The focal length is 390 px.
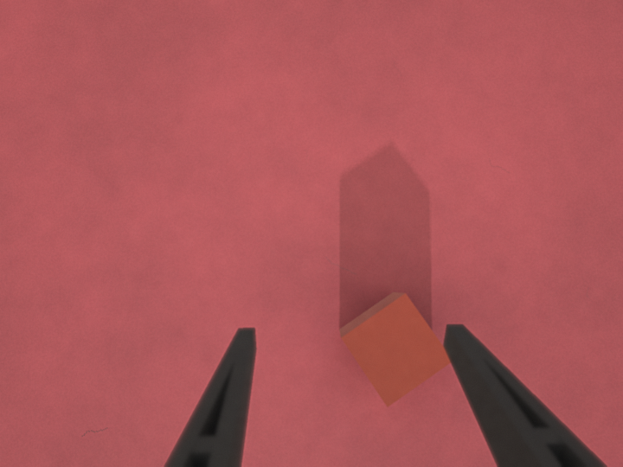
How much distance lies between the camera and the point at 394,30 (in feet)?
0.50

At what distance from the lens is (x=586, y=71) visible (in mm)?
146

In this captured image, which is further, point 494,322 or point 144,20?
point 144,20

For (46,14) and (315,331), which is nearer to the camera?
(315,331)

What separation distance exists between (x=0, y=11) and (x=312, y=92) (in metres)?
0.14

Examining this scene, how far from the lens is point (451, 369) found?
134 millimetres

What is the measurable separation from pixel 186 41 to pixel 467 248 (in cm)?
13.6

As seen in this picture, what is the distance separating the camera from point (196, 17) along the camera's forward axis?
0.516 feet

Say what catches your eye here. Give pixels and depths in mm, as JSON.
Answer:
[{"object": "cube", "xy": [394, 347], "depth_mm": 113}]

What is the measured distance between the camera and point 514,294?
136 millimetres

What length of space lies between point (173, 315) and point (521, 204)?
13.3 centimetres

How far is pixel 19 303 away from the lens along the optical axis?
14.5 cm

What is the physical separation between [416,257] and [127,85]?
0.13 metres

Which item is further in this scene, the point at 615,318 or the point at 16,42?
the point at 16,42

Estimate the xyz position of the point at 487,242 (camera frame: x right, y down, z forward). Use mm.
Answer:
(63, 3, 139)

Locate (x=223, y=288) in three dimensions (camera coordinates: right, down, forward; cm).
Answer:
(-3.2, 2.0, 14.2)

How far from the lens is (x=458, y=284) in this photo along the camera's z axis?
13.8 centimetres

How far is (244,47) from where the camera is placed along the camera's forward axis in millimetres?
154
